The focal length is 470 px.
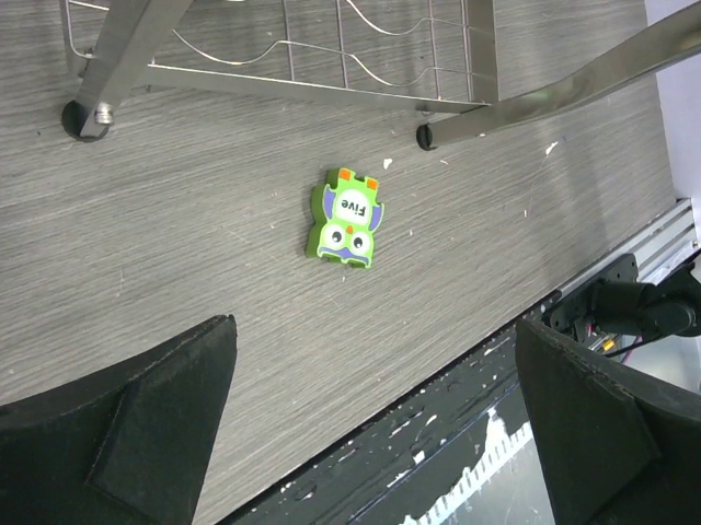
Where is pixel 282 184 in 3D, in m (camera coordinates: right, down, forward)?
(-0.049, -0.057, 0.347)

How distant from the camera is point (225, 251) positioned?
32.6 cm

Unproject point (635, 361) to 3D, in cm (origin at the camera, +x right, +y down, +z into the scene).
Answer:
(39.0, 13.6, 61.8)

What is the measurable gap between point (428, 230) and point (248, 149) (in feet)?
0.569

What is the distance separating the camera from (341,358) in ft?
1.229

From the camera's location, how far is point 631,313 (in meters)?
0.499

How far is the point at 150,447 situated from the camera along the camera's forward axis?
96 mm

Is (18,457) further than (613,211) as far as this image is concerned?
No

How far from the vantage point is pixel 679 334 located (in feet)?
1.510

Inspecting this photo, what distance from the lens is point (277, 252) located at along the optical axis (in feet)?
1.134

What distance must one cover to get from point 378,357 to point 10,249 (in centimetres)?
25.8

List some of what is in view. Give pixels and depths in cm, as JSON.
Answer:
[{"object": "flat green packet", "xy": [347, 217], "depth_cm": 35.5}]

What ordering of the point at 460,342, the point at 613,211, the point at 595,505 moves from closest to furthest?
the point at 595,505, the point at 460,342, the point at 613,211

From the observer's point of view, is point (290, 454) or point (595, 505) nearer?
point (595, 505)

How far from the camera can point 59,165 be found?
10.87 inches

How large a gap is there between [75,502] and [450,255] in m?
0.389

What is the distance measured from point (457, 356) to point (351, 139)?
221 millimetres

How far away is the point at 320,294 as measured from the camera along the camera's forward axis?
14.36 inches
